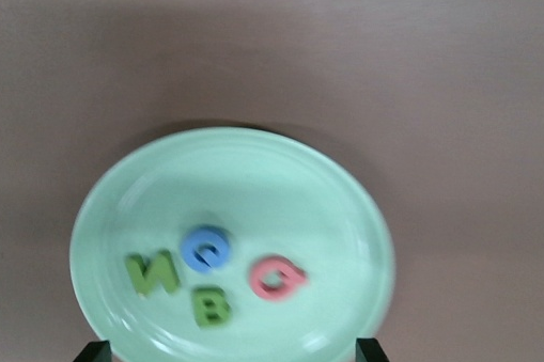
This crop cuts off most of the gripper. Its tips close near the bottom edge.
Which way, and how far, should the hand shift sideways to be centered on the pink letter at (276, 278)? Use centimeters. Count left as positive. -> -2.2
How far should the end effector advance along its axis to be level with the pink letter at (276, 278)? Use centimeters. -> 11.7
